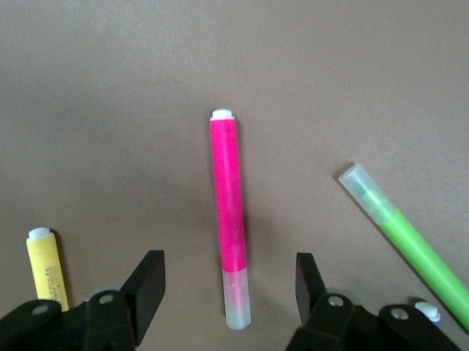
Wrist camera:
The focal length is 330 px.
- Suppose the green pen at (424,266) were carried across to the other side of the gripper. Would the gripper then be to the left of it, as the camera sees it?
- no
- Would a small pan to the left move the green pen at (424,266) closer to the edge of the picture?
- yes
